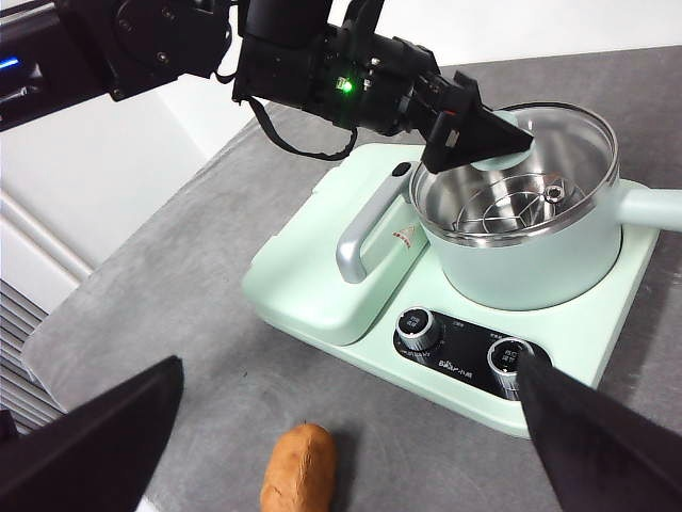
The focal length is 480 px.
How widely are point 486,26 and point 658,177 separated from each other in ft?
1.311

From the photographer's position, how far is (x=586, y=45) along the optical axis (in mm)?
691

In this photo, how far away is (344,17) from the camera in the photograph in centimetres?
31.3

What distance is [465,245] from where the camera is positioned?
35.7 cm

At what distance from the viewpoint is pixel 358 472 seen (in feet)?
1.365

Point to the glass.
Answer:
(512,208)

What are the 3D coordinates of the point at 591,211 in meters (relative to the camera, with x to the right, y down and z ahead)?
(0.165, -0.029, 0.329)

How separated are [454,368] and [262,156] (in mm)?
643

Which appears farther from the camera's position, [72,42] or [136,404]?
[72,42]

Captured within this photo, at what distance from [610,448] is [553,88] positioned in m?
0.682

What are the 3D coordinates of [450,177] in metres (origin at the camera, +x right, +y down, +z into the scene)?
(0.088, -0.067, 0.419)

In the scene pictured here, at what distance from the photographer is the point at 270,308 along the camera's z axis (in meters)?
0.484

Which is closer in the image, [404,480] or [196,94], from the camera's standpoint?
[404,480]

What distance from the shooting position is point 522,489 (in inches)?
13.98

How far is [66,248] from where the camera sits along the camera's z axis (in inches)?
55.63

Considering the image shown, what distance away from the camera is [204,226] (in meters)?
0.821

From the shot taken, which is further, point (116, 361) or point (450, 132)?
point (116, 361)

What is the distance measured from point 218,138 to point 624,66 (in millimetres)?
1167
